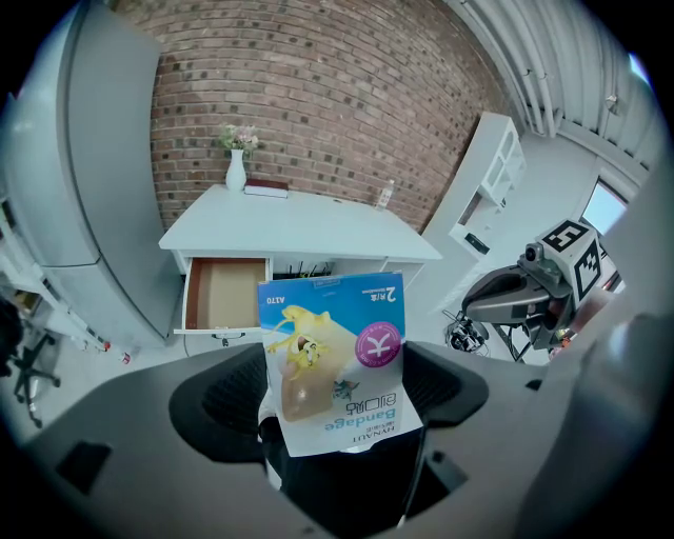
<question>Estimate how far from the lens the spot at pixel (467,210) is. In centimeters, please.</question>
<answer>The camera is 162 cm from the spot at pixel (467,210).</answer>
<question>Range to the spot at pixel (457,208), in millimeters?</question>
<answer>About 1236 mm.</answer>
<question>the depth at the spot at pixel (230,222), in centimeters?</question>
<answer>Somewhere near 52 cm.</answer>
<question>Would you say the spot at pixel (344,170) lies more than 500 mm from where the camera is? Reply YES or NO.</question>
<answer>YES</answer>
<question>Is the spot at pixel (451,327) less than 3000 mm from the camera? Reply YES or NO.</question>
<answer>YES</answer>
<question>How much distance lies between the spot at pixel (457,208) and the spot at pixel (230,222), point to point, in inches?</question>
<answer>It comes to 69 in.</answer>
